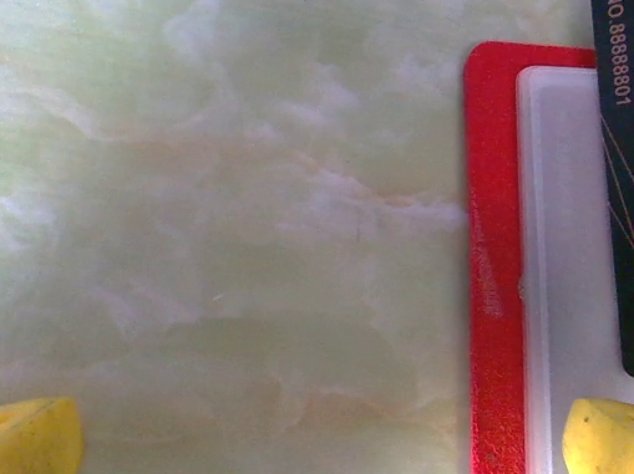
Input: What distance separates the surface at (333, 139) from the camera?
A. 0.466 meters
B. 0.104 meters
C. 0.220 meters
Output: B.
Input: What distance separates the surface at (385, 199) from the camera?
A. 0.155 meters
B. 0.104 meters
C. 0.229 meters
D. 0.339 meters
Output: B.
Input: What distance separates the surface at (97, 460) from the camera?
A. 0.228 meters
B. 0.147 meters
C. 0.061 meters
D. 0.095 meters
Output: D.
